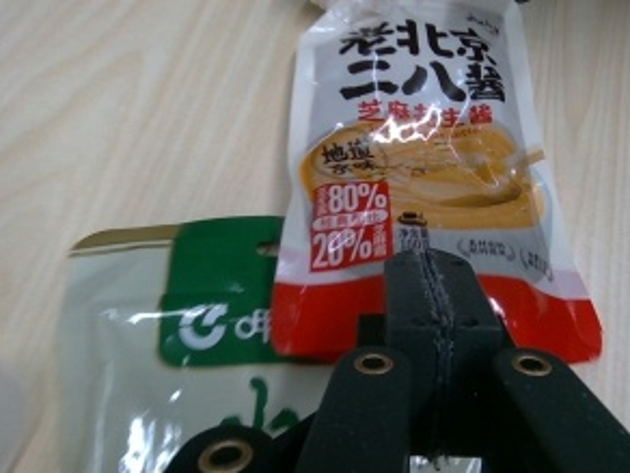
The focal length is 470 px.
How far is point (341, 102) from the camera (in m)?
0.157
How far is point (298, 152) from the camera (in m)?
0.151
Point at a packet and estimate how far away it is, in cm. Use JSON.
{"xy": [421, 173], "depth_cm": 14.0}
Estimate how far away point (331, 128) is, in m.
0.153
